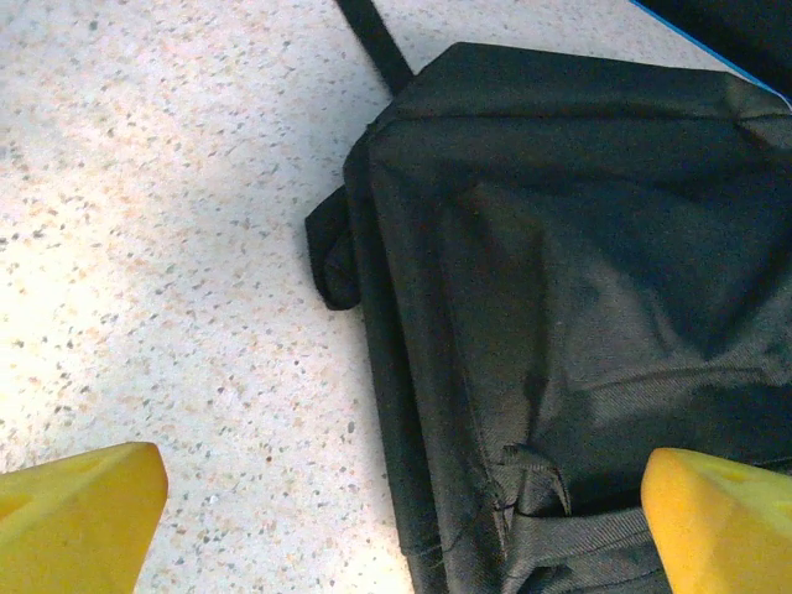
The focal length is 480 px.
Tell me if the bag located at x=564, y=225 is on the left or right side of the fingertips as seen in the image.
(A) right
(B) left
(A)
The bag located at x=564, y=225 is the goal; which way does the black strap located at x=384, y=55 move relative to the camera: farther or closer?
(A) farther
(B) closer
(B)
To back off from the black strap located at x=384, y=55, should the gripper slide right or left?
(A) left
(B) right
(B)
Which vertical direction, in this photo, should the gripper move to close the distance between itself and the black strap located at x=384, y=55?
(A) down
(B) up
(B)
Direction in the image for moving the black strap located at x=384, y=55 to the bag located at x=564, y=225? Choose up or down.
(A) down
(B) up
(A)
